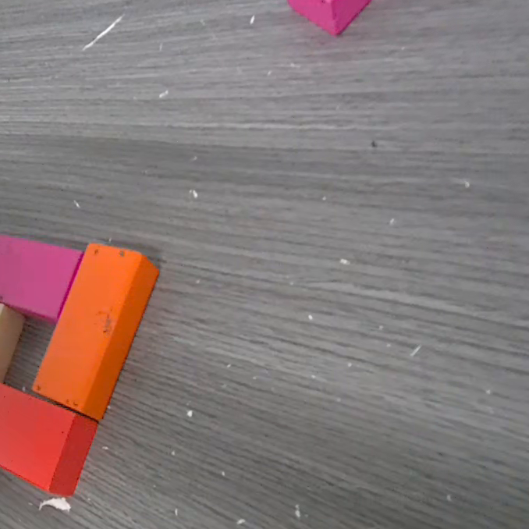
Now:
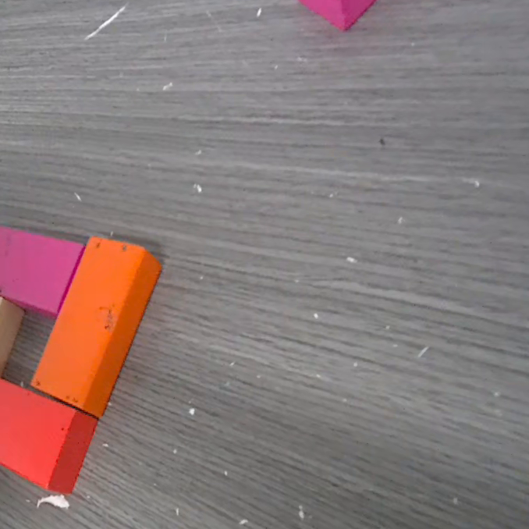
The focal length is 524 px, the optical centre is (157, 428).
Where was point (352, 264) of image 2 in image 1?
[345, 265]
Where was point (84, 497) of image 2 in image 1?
[85, 499]
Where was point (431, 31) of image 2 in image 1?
[420, 35]
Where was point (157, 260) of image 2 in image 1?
[155, 265]
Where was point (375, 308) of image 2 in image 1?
[368, 309]
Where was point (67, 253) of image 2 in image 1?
[66, 260]
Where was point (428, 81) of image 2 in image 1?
[418, 84]
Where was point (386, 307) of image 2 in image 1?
[379, 307]
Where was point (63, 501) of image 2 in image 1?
[64, 503]
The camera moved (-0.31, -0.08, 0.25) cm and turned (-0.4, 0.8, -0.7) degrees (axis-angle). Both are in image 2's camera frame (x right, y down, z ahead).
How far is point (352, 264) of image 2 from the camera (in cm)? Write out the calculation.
Same point in image 1: (345, 265)
Lens distortion: small, but non-square pixels can throw off triangulation
Depth by eye: about 16.6 cm
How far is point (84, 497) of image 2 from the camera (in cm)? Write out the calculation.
Same point in image 1: (85, 499)
Lens distortion: small
With the camera's turn undone = (85, 499) rotated by (0.4, -0.8, 0.7) degrees = (77, 494)
Disparity in x = 77 - 84 = -7 px, too small to triangulate
Depth by eye: about 19.9 cm
